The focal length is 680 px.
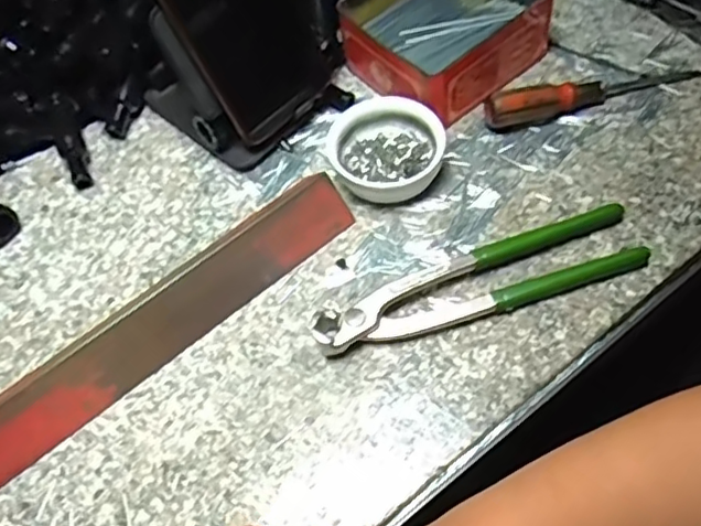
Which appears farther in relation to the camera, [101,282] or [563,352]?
[101,282]

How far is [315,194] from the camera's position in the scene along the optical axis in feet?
1.439

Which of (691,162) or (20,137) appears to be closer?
(691,162)

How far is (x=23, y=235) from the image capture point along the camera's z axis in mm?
473

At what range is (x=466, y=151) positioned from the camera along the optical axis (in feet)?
1.536

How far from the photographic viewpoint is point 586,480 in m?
0.263

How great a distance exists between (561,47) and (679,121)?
10.4cm

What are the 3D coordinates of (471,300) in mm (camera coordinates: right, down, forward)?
(72, 23, 402)

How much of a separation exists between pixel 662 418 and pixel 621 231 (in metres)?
0.155

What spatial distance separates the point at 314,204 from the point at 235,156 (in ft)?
0.260

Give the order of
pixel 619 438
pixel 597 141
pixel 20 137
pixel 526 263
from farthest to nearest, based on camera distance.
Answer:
pixel 20 137 → pixel 597 141 → pixel 526 263 → pixel 619 438

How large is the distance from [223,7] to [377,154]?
0.123m

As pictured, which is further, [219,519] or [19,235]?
[19,235]

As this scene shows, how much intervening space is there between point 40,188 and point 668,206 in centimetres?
41.5

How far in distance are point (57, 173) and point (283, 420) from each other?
9.87 inches

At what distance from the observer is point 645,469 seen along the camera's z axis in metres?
0.273

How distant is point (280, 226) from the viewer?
0.431 meters

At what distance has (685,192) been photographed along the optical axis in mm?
427

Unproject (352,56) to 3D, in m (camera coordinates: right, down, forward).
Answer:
(0.003, -0.142, 0.508)

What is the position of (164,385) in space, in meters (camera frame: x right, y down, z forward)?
(-0.106, 0.071, 0.397)

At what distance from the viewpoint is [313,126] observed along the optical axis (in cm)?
49.7

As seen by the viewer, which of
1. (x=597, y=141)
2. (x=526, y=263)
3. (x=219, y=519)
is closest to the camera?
(x=219, y=519)

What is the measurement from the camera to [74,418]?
38.6 centimetres
